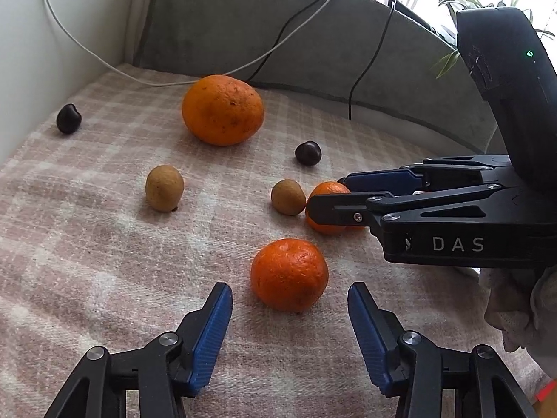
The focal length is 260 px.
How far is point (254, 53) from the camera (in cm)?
31.4
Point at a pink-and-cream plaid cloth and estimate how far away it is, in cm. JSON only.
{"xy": [83, 278], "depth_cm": 10.4}
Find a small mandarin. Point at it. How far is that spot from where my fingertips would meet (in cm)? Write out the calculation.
Where the fingertips would meet: at (290, 288), depth ≈ 13.1 cm
Small mandarin: at (289, 274), depth ≈ 12.1 cm
Ahead = object depth - fingertip depth = 12.1 - 13.1 = -1.0 cm
Right of the fingertips ≈ 0.0 cm
Down from the fingertips ≈ -1.0 cm
Total distance = √(ahead² + right² + down²) = √((-1.0)² + 0.0² + (-1.0)²) = 1.4 cm
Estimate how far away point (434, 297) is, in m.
0.18
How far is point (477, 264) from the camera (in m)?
0.08
